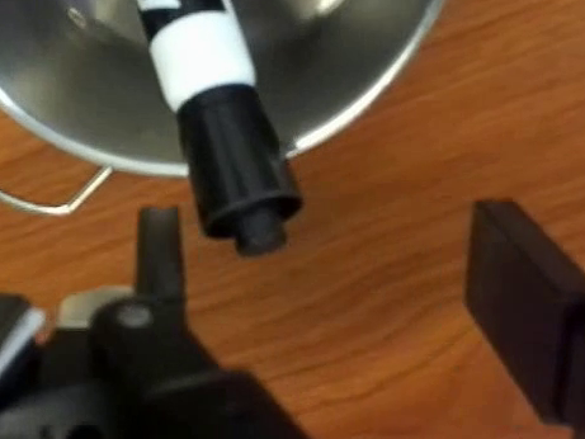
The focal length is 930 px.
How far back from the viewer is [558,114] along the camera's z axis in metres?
0.249

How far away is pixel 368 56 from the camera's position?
190 millimetres

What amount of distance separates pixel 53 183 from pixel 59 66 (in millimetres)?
61

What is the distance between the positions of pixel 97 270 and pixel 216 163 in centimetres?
11.2

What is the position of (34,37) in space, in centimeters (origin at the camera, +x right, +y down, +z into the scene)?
(-5.9, -4.2, 20.5)

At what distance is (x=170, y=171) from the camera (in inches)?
7.15

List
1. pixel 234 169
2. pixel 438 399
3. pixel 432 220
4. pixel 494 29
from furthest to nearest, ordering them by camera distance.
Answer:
pixel 438 399, pixel 432 220, pixel 494 29, pixel 234 169

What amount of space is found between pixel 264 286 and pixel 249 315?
11 mm

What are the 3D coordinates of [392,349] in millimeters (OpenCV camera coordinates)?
(28, 37, 279)

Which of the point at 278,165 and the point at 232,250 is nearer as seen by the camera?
the point at 278,165

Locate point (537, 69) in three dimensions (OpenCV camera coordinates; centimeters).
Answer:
(6.2, -3.9, 24.4)

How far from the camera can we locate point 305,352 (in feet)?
0.917

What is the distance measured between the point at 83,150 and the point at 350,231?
0.336 ft

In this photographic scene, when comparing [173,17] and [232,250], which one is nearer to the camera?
[173,17]

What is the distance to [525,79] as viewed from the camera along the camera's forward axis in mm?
245

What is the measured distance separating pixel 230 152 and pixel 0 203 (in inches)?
4.59

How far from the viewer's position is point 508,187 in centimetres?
25.8

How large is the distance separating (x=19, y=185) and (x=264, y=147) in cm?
11.3

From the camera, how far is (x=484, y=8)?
0.779 feet

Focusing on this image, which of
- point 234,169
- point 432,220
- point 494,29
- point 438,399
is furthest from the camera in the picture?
point 438,399

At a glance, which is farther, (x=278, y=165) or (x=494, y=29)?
(x=494, y=29)

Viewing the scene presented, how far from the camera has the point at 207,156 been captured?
0.557 ft

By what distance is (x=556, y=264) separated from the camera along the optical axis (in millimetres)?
140
